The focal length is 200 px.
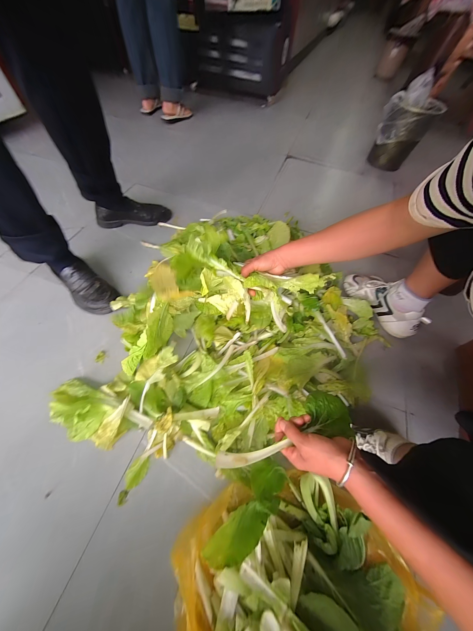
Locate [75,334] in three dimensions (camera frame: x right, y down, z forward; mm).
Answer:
(-462, 54, 581)

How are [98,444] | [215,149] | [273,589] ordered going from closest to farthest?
1. [273,589]
2. [98,444]
3. [215,149]

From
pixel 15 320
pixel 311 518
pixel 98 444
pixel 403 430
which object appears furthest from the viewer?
pixel 15 320

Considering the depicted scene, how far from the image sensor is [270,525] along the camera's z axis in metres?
0.358

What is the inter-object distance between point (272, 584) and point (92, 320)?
26.57 inches

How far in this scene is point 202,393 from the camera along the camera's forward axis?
0.488 metres

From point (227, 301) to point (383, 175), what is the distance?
134.6cm

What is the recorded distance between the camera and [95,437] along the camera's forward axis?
45.2cm

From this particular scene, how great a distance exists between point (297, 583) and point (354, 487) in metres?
0.210

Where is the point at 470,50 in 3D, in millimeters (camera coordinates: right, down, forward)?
(1569, -1776, 1355)

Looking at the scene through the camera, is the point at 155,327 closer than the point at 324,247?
No

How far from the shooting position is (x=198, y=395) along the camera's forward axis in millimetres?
487

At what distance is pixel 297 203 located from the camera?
1.168 meters

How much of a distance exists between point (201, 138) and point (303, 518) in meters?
1.874

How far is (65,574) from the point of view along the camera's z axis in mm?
377

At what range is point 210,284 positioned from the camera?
47.2 cm

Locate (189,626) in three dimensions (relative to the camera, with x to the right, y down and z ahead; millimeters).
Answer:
(-70, 459, 298)

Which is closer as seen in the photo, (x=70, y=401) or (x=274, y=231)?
(x=70, y=401)

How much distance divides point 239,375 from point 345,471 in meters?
0.302

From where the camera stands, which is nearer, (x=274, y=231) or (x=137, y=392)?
(x=137, y=392)

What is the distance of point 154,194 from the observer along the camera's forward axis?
93.7 centimetres

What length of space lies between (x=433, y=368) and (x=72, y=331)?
1046 millimetres

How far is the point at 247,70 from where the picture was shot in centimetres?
138.6
